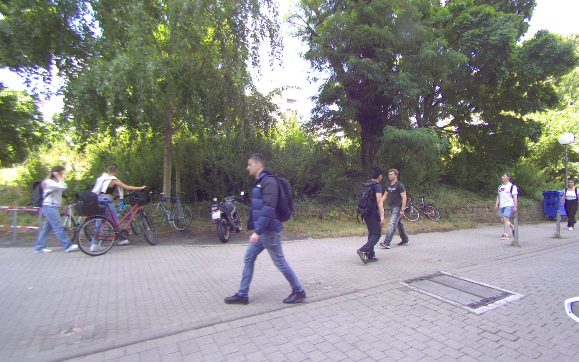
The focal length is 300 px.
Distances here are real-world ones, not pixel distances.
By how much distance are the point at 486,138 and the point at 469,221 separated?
478 centimetres

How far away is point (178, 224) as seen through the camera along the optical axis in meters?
8.18

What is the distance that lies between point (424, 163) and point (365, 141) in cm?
289

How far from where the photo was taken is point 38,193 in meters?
5.70

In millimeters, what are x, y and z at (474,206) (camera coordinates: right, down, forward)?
(7697, 930, 12528)

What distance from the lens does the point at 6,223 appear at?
741 cm

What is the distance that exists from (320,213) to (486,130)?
9217 millimetres

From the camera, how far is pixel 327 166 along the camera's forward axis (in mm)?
10979

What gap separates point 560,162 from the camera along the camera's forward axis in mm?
20050

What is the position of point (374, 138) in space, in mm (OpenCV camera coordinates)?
(3086, -1606, 11075)

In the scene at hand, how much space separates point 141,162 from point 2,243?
4474 millimetres

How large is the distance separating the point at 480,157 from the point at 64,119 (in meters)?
16.1

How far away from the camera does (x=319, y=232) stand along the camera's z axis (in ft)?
27.2

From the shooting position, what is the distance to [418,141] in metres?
9.50

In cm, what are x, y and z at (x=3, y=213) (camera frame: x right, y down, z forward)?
(-859, 87, 885)

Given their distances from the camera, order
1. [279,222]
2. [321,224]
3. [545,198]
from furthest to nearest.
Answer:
[545,198]
[321,224]
[279,222]

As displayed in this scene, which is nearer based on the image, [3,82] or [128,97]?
[128,97]

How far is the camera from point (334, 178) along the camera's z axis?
1057 cm

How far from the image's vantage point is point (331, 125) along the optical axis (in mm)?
13049

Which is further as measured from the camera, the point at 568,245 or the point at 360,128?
the point at 360,128

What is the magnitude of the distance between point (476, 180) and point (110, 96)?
14.5 meters

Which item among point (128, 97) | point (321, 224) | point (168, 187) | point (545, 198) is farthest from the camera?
point (545, 198)

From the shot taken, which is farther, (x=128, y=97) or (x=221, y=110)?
(x=221, y=110)
